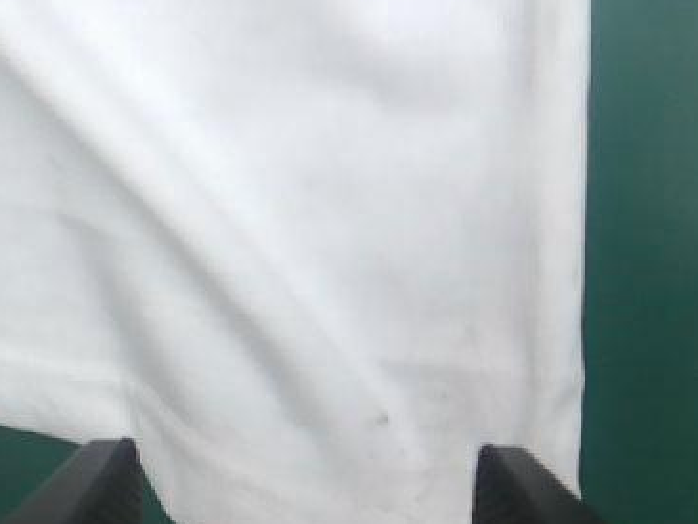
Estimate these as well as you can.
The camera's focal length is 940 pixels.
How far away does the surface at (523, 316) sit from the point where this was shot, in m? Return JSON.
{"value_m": 0.198}

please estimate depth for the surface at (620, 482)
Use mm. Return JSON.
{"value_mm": 202}

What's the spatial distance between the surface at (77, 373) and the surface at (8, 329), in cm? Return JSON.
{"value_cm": 2.1}

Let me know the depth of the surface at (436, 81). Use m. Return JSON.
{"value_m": 0.183}

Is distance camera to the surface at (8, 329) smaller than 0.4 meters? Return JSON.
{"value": true}

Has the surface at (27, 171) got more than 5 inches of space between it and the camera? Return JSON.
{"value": true}

